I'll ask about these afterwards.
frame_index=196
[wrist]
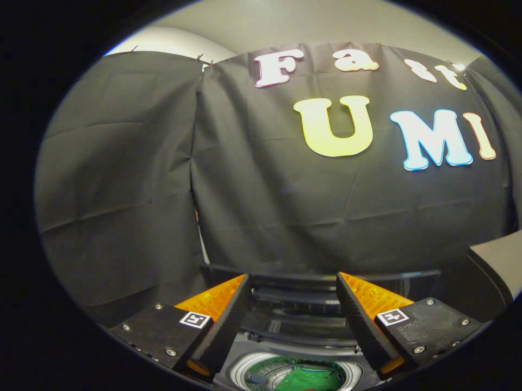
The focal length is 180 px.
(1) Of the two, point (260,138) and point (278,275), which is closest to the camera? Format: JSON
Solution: {"estimate": "point (278,275)"}
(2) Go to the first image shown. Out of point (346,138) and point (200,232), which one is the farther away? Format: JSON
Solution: {"estimate": "point (200,232)"}
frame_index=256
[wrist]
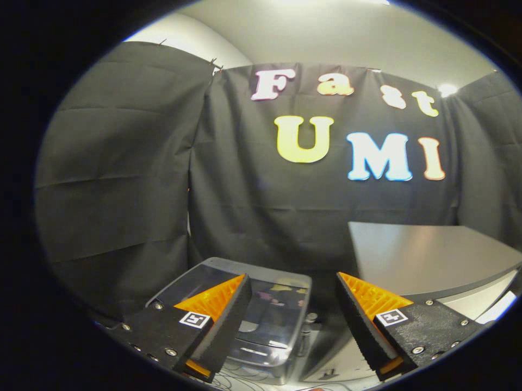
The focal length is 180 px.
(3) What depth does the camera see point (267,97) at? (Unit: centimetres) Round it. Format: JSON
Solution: {"estimate_cm": 88}
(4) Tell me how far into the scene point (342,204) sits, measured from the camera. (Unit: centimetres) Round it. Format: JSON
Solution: {"estimate_cm": 79}
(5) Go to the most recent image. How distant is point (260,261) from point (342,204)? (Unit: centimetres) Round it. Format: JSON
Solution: {"estimate_cm": 53}
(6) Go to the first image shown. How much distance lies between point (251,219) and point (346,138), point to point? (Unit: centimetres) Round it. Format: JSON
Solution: {"estimate_cm": 52}
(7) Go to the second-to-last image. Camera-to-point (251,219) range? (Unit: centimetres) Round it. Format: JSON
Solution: {"estimate_cm": 67}
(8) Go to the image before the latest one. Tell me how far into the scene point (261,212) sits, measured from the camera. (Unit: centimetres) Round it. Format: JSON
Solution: {"estimate_cm": 67}
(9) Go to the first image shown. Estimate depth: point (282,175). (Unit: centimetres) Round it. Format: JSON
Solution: {"estimate_cm": 65}
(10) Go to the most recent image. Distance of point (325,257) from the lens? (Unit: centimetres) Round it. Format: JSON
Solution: {"estimate_cm": 78}
